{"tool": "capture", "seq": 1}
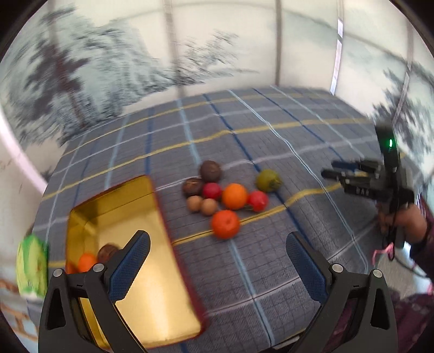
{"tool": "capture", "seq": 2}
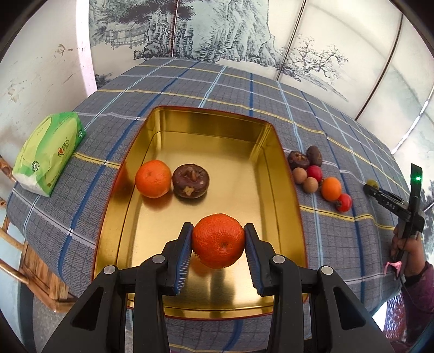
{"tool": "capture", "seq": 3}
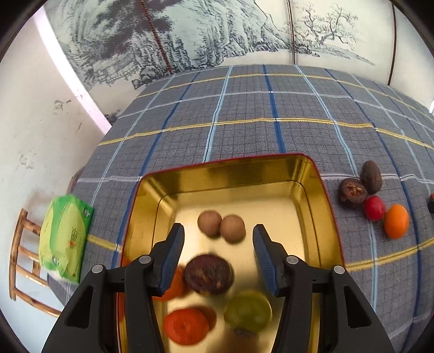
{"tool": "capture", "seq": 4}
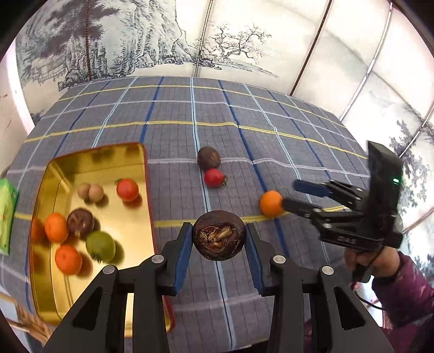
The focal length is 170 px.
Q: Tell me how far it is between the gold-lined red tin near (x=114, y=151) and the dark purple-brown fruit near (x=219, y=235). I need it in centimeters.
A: 19.9
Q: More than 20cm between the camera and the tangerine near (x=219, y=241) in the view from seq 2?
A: no
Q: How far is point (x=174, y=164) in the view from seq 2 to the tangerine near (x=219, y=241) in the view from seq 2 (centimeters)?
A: 14.1
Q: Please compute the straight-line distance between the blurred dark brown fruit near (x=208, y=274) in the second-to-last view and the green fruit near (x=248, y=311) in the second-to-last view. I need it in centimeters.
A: 4.5
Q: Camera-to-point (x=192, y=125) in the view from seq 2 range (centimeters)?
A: 23.7
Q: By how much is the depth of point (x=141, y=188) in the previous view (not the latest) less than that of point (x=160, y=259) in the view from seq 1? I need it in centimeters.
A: 4.8
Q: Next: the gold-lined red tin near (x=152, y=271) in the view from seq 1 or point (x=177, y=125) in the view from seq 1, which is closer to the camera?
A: gold-lined red tin near (x=152, y=271) in the view from seq 1
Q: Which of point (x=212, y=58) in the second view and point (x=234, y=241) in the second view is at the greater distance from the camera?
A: point (x=212, y=58) in the second view
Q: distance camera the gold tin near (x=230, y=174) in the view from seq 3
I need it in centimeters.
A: 16.7
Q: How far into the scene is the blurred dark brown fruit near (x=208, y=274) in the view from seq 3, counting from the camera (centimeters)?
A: 12.1
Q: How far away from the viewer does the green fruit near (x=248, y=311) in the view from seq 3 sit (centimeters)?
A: 9.4
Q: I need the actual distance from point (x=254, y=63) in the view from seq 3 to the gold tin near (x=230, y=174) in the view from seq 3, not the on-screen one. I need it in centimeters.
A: 57.1
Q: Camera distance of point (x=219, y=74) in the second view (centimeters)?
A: 44.3
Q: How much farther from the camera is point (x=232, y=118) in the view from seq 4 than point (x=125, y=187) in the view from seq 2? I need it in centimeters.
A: 22.7
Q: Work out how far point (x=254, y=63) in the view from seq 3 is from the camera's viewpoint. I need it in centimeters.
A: 50.1
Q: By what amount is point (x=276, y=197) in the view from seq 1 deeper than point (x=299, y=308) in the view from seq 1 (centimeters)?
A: 11.3
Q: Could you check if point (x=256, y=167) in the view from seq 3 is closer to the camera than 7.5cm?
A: no
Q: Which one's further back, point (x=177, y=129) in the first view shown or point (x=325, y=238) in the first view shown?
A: point (x=177, y=129) in the first view shown
